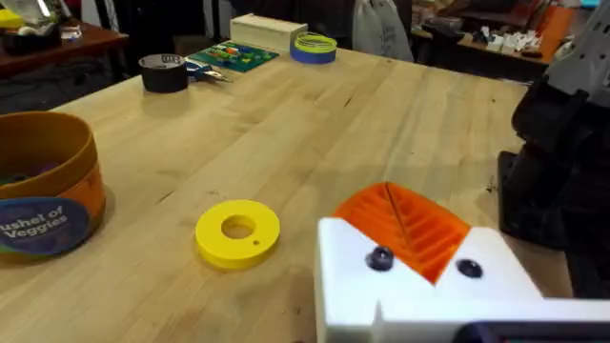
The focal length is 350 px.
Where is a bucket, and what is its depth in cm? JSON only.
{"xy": [51, 186], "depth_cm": 29.5}
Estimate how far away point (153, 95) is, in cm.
65.0
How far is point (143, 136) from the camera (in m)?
0.531
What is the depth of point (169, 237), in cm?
37.1
